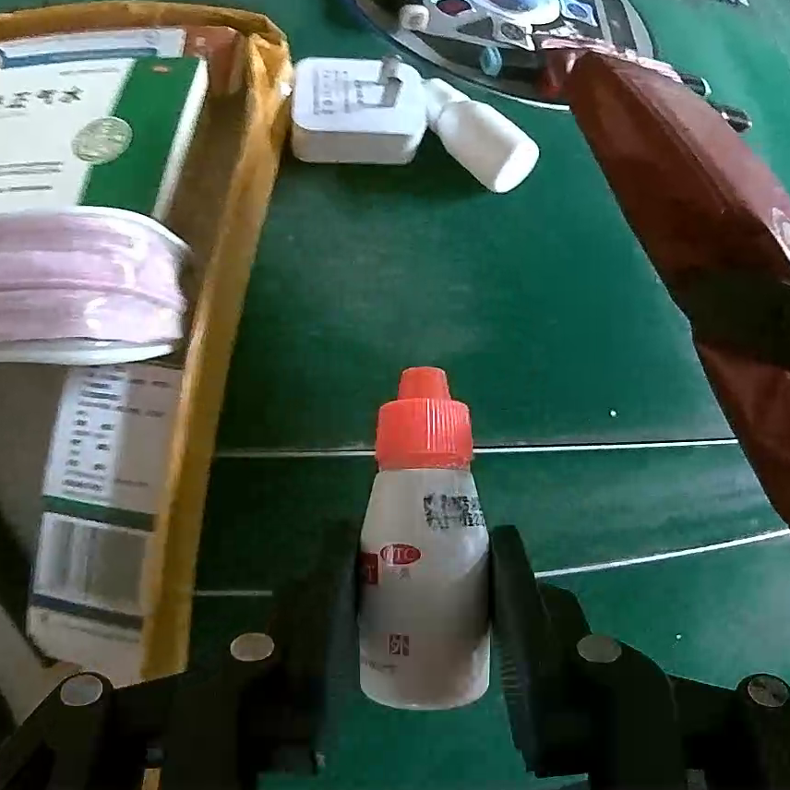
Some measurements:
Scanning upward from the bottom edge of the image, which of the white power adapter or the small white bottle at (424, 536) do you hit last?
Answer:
The white power adapter
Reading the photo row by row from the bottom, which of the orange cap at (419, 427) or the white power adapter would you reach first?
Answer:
The orange cap
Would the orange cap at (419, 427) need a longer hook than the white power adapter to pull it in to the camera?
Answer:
No
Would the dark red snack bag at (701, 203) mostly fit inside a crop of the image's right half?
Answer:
Yes
